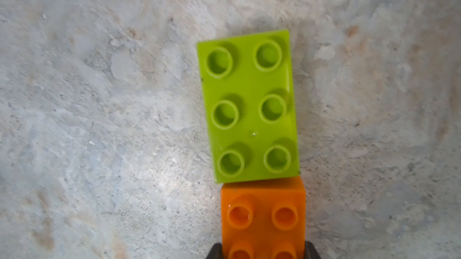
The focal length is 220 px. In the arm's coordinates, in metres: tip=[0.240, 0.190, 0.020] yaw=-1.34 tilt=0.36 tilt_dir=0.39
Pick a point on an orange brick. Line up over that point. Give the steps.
Orange brick: at (262, 224)
Where the gripper would land: (260, 252)
Error right in the picture ≈ 0.001 m
Error up in the picture ≈ 0.018 m
Picture right, in the arm's axes = (cos(yaw), sin(yaw)) = (cos(-1.34), sin(-1.34)) = (0.229, -0.973)
Picture up, in the arm's axes = (-sin(yaw), cos(yaw)) = (0.973, 0.229)
Move = error right × picture right + error up × picture up = 0.001 × (0.229, -0.973) + 0.018 × (0.973, 0.229) = (0.018, 0.003) m
Goal = tip + move = (0.240, 0.190) + (0.018, 0.003) = (0.258, 0.193) m
Length of the move = √(0.018² + 0.003²) = 0.018 m
Already lined up (within 0.02 m)? 0.018 < 0.02, so yes
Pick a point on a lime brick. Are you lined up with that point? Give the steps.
Lime brick: at (248, 105)
Where the gripper would land: (260, 252)
Error right in the picture ≈ -0.004 m
Error up in the picture ≈ 0.059 m
Picture right, in the arm's axes = (cos(yaw), sin(yaw)) = (cos(-1.34), sin(-1.34)) = (0.229, -0.973)
Picture up, in the arm's axes = (-sin(yaw), cos(yaw)) = (0.973, 0.229)
Move = error right × picture right + error up × picture up = -0.004 × (0.229, -0.973) + 0.059 × (0.973, 0.229) = (0.056, 0.017) m
Goal = tip + move = (0.240, 0.190) + (0.056, 0.017) = (0.296, 0.207) m
Length of the move = √(0.056² + 0.017²) = 0.059 m
Lined up (within 0.02 m)? 0.059 ≥ 0.02, so no
